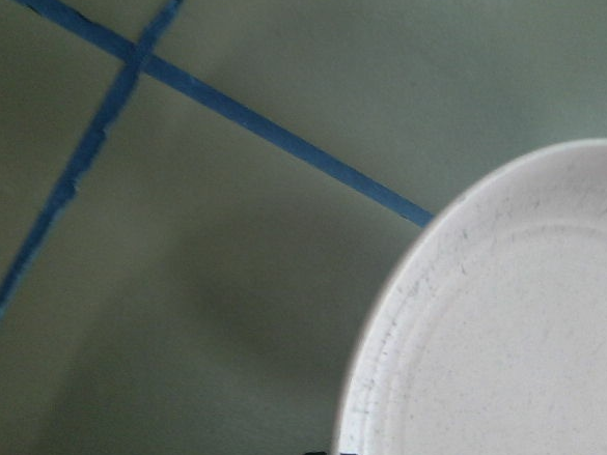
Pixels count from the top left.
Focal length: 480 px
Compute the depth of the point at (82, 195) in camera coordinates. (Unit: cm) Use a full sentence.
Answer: Relative to the camera, the point at (82, 195) sits at a depth of 23 cm.
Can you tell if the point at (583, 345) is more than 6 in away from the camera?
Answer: yes
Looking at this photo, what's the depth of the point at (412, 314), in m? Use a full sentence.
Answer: The camera is separated from the point at (412, 314) by 0.19 m.
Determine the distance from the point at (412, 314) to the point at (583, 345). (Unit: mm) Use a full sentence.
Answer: The distance of the point at (412, 314) from the point at (583, 345) is about 90 mm.
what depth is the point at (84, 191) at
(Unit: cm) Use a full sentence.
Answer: In this image, the depth of the point at (84, 191) is roughly 23 cm.
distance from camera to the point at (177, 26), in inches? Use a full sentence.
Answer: The z-distance from the camera to the point at (177, 26) is 9 in.
